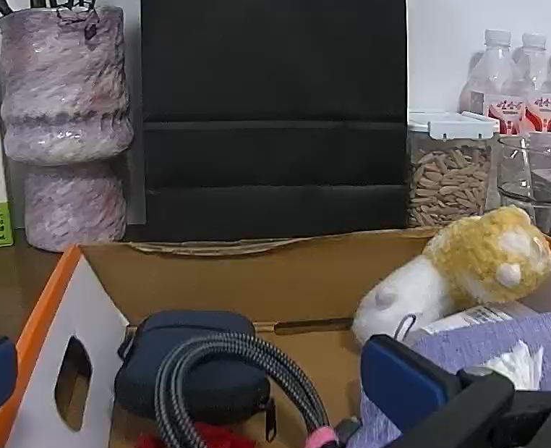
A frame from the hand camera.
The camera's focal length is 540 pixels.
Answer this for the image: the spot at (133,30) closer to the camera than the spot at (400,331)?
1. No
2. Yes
1
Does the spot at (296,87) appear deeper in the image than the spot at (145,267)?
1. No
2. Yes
2
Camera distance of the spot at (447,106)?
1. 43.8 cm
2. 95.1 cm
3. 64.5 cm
3
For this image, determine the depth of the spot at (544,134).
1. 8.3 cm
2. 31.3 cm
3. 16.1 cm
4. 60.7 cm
4
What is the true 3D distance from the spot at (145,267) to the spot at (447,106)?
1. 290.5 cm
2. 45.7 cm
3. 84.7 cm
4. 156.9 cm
2
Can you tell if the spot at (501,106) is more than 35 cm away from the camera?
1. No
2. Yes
2
